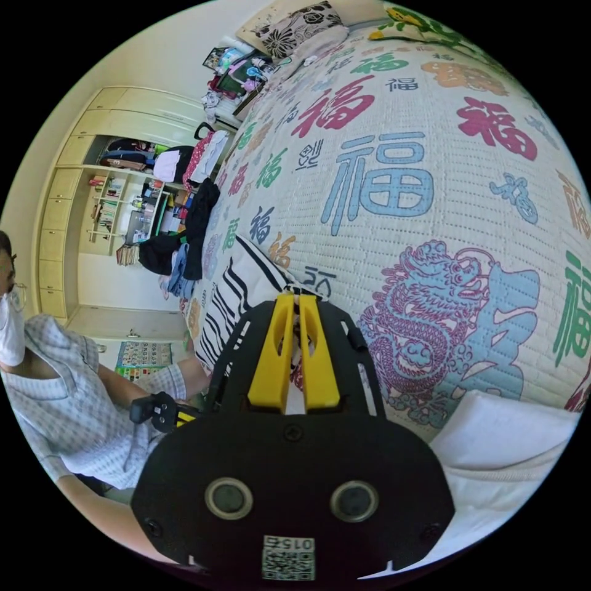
* **depth reading for the striped t-shirt:** 33.4 cm
* **the point at [363, 273] distance from the point at [329, 180]:** 15.3 cm
